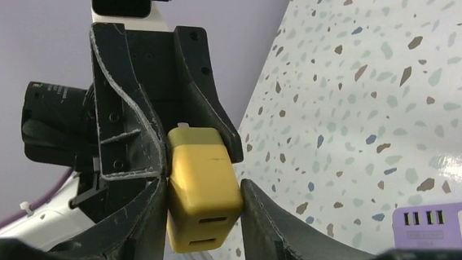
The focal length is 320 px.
**Determine whether the yellow plug at (205, 202) is wider than 3 in. (yes/no)**
No

**Estimate the actual length of the yellow plug at (205, 202).**
2.2 in

